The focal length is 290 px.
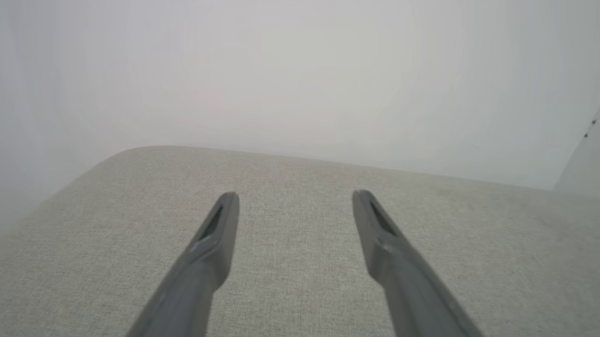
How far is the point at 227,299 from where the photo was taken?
0.837ft

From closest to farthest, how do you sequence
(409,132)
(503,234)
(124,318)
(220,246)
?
(220,246)
(124,318)
(503,234)
(409,132)

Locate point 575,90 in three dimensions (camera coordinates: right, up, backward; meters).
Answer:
(0.640, 0.181, -0.642)

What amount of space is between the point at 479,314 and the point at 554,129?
0.668 metres

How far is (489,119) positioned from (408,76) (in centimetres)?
23.4

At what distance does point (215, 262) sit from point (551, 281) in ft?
1.251

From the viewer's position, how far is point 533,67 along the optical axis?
0.617 meters

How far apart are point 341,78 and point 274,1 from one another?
207 mm

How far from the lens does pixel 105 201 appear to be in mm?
373

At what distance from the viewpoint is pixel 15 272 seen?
0.265 m

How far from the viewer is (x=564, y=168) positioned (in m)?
0.742

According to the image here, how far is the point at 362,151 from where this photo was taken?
71.7 cm

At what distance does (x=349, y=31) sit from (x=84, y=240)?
0.565 meters

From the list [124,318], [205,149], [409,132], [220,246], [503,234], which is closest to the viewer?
[220,246]

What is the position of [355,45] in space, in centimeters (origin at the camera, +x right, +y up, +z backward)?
(11.6, 26.1, -59.4)

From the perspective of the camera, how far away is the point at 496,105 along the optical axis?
66.0 cm

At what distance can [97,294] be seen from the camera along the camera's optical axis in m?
0.249

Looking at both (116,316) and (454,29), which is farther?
(454,29)

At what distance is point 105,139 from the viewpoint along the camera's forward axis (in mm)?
710

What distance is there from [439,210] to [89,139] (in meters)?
0.797

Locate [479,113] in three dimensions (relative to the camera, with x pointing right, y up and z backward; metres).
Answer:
(0.420, 0.131, -0.669)

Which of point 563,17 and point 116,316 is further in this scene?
point 563,17

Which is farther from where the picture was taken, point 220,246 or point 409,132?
point 409,132
